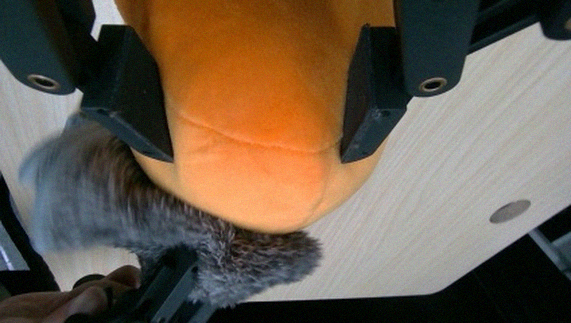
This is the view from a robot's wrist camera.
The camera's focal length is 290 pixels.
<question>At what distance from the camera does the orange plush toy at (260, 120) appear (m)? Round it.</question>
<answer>0.08</answer>
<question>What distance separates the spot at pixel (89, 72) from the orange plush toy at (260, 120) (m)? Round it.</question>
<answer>0.04</answer>
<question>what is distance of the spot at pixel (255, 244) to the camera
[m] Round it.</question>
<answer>0.12</answer>
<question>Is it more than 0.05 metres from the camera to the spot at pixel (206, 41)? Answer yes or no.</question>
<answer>yes</answer>
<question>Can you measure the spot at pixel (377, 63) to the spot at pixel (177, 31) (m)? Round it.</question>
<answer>0.05</answer>
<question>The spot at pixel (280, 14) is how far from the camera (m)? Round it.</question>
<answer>0.07</answer>
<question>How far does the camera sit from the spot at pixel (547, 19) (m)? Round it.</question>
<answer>0.05</answer>
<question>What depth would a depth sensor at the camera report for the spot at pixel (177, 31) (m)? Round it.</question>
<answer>0.07</answer>
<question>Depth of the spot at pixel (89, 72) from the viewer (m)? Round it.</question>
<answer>0.06</answer>
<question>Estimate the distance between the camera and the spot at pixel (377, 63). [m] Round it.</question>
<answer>0.07</answer>
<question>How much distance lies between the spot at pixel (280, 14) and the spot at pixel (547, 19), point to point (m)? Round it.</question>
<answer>0.05</answer>
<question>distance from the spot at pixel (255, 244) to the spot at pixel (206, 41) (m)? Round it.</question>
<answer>0.08</answer>
